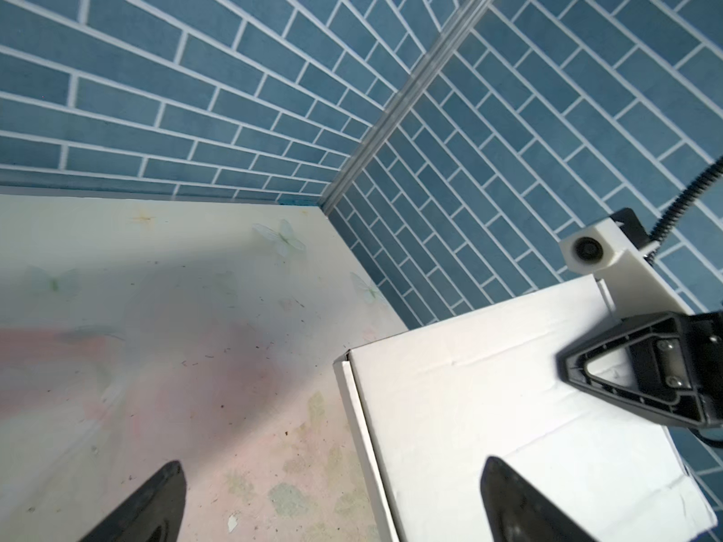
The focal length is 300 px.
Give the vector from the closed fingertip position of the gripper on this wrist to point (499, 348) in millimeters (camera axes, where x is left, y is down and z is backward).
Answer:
(-93, -13, -102)

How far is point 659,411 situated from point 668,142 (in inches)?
21.45

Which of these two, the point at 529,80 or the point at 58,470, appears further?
the point at 529,80

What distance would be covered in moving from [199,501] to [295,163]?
23.17 inches

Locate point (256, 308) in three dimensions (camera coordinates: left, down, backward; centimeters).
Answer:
(16.4, 5.6, -45.2)

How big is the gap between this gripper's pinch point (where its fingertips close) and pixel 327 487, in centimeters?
32.8

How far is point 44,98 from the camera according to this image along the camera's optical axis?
0.983 ft

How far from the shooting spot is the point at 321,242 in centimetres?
71.0

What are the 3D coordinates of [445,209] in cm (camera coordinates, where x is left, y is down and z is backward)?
(-18.9, -12.8, -74.2)

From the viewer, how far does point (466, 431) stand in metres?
0.167

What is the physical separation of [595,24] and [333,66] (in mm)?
447

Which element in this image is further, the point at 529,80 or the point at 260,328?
the point at 529,80

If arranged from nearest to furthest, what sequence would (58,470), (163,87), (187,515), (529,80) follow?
(58,470)
(187,515)
(163,87)
(529,80)

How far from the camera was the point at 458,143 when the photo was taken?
2.344 ft

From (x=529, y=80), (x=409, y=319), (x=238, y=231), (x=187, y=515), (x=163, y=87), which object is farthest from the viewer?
(x=409, y=319)

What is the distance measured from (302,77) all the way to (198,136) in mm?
190

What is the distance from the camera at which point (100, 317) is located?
0.294 meters

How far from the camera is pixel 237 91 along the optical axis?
449 millimetres

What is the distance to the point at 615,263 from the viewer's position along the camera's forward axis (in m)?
0.251

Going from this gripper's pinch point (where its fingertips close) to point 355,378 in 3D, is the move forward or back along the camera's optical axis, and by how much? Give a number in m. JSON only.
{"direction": "forward", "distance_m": 0.067}

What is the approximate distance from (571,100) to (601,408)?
586 millimetres

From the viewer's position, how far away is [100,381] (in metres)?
0.260

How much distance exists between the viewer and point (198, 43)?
36.7 cm

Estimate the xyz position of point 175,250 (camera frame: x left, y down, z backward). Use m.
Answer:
(0.267, -0.026, -0.413)

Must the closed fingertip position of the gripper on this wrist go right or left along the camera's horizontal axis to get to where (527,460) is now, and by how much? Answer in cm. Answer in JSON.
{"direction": "right", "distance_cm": 10.5}

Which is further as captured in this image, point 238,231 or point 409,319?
point 409,319

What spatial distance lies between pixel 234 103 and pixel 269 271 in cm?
24.7
